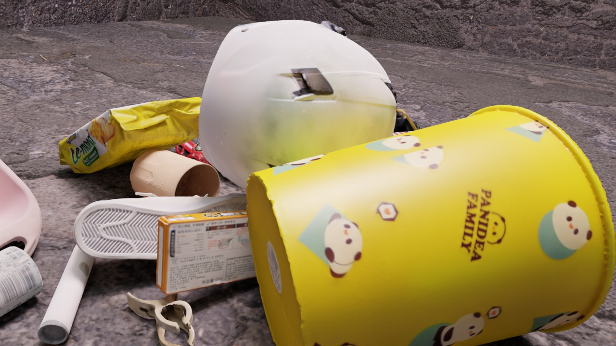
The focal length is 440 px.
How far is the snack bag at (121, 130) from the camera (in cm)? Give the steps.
Endpoints: (59, 154), (199, 111)
Real span ≈ 23.5 cm
Apparent span = √((199 − 59)² + (154 − 111)²) = 146 px
Distance from the camera = focal length × real span / apparent span = 440 × 23.5 / 146 = 70.8 cm
